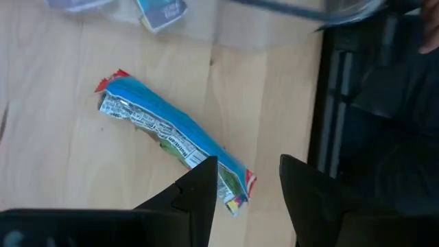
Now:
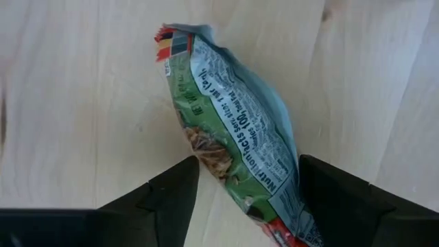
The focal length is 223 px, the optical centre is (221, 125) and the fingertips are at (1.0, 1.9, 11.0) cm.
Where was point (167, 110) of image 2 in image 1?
[118, 119]
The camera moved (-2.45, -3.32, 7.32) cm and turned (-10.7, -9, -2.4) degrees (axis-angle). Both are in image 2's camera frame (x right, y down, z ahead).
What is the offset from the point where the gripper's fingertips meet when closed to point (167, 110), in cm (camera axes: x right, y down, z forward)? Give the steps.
Same point in image 1: (118, 119)
Lens distortion: small
With the camera's turn undone = (118, 119) rotated by (10.7, 9, 2.4) degrees = (157, 75)
Disparity in y = 75 - 110 = -35 px
Pixels from centre = 75 - 125 = -50 px
Depth = (focal length * move down - pixels from centre * move ahead) / disparity = (223 * (-3.32) - (-50) * 7.32) / (-35) = (-740.36 - (-366)) / (-35) = -374.36 / (-35) = 10.7 cm
Right of the camera = (x - centre x) * depth / focal length = (167 - 221) * 10.7 / 223 = -2.6 cm
Down from the camera = (y - centre y) * depth / focal length = (110 - 125) * 10.7 / 223 = -0.7 cm
Offset = (right, down, depth) - fingertips = (-2.6, -0.7, 10.7) - (1.0, 1.9, 11.0) = (-3.6, -2.6, -0.3) cm
Would closing now pinch that exact spot? no
